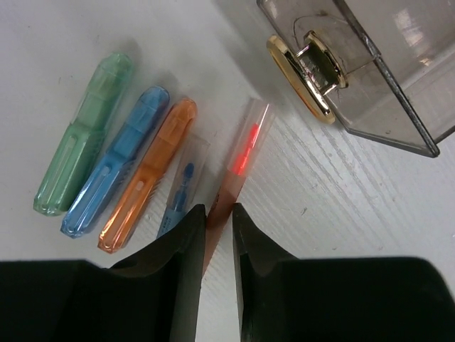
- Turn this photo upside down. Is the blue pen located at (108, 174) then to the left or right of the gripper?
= right
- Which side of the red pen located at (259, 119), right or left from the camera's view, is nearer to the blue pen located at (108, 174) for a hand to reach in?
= left
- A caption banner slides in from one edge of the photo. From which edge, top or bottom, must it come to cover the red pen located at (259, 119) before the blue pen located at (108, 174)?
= top
